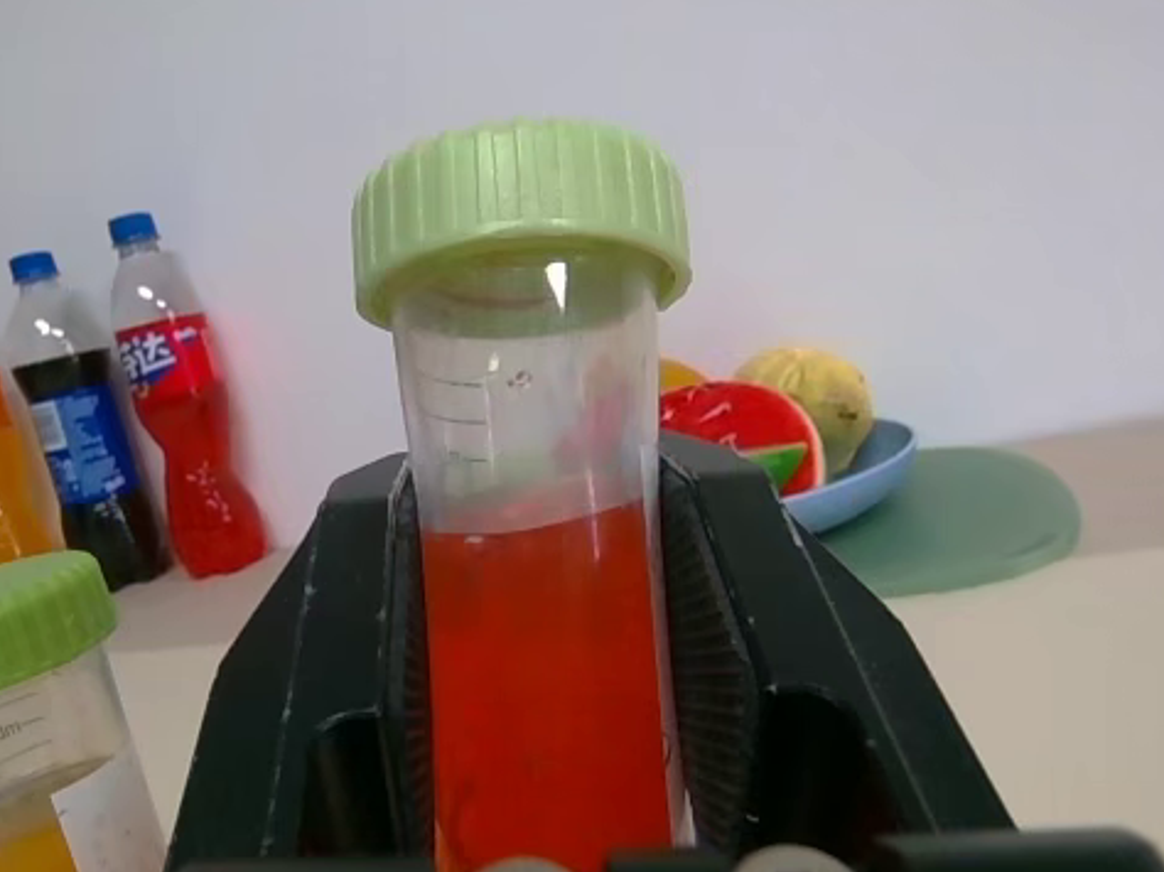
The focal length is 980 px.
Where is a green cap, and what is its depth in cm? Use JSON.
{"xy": [521, 182], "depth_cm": 7.6}
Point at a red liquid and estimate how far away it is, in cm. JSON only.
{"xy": [548, 735], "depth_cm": 8.7}
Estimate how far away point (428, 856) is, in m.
0.074
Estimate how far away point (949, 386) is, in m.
0.553
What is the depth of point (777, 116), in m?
0.546
